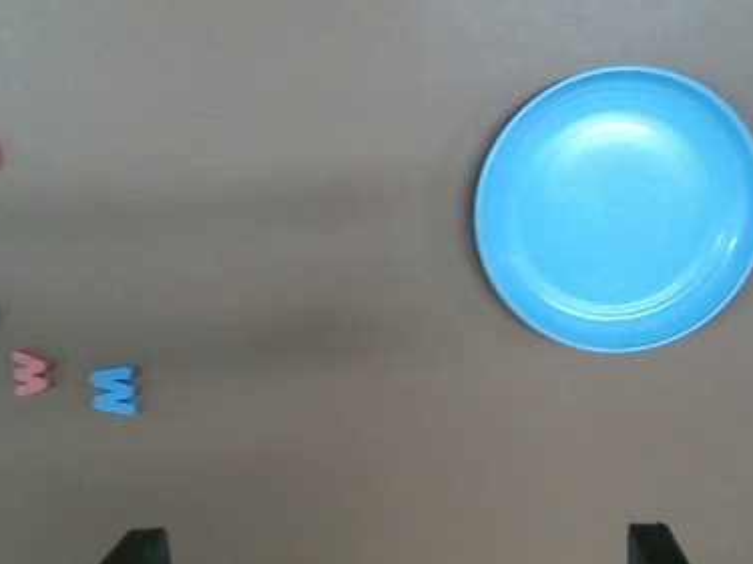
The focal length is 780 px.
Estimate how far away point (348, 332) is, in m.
0.574
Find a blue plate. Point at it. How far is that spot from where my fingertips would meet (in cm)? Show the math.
Where the fingertips would meet: at (400, 536), depth: about 16.4 cm
Blue plate: at (621, 209), depth: about 54.5 cm
Forward = object depth - fingertip depth = 54.5 - 16.4 = 38.1 cm
Right of the fingertips: about 13.0 cm
Down from the fingertips: about -9.1 cm
Straight-line distance = sqrt(forward^2 + right^2 + down^2) = sqrt(38.1^2 + 13.0^2 + (-9.1)^2) = 41.3 cm
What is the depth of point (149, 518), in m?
0.613
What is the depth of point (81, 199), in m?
0.554
